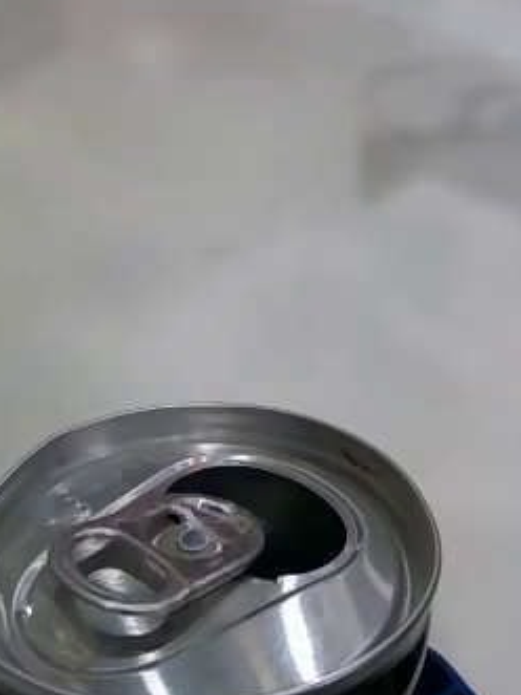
(1) How much farther from the viewer is the surface at 282,28 than the surface at 188,280?
Solution: about 19.9 centimetres
(2) Which sits further from the lens, the surface at 290,68 or the surface at 473,276?
Solution: the surface at 290,68
(3) From where this photo was taken, how far away is the surface at 471,353?
Solution: about 33.6 centimetres
